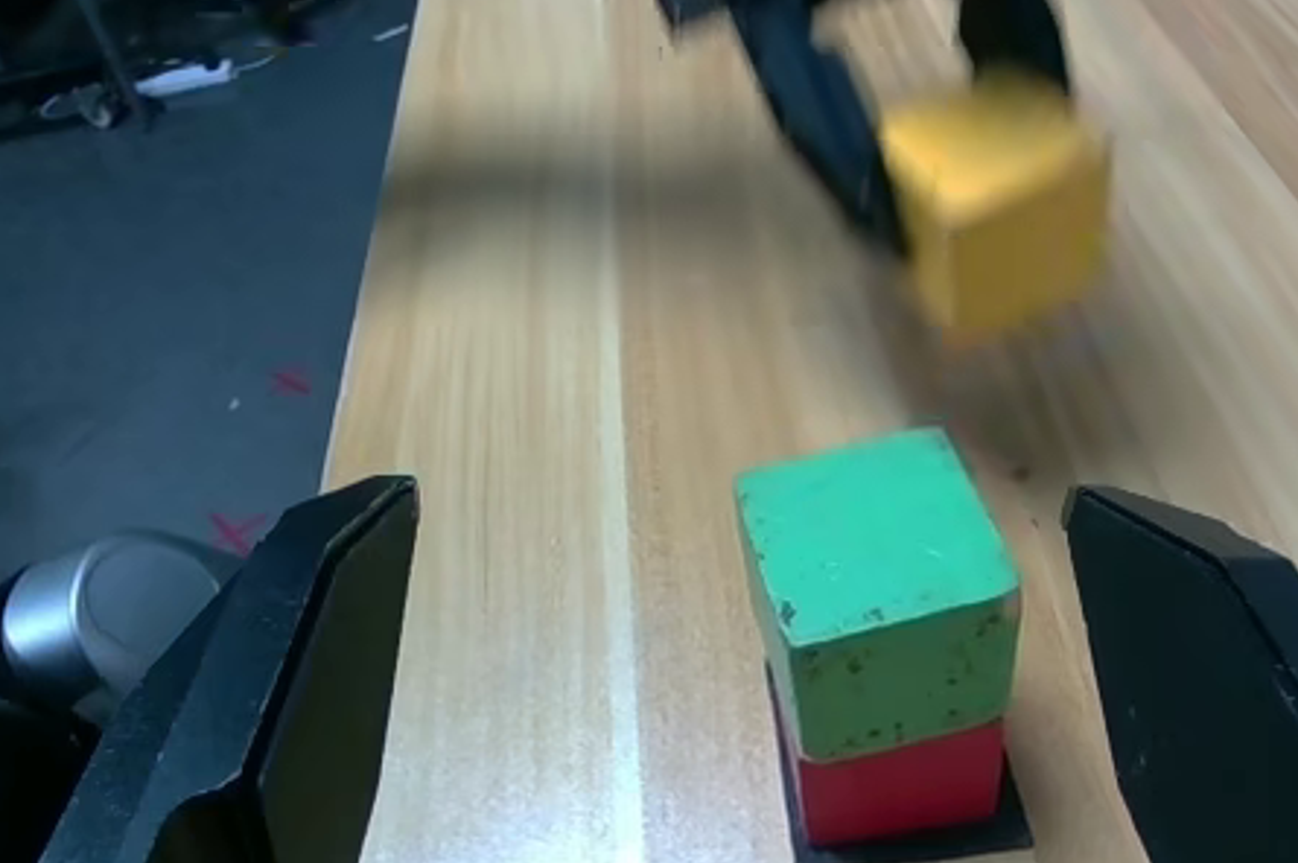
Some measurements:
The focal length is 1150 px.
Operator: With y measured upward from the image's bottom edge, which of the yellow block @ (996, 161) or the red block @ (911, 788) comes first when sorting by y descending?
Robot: the yellow block
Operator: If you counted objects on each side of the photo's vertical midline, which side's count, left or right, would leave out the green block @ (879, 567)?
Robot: left
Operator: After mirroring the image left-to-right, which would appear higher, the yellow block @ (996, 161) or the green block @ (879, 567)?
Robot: the yellow block
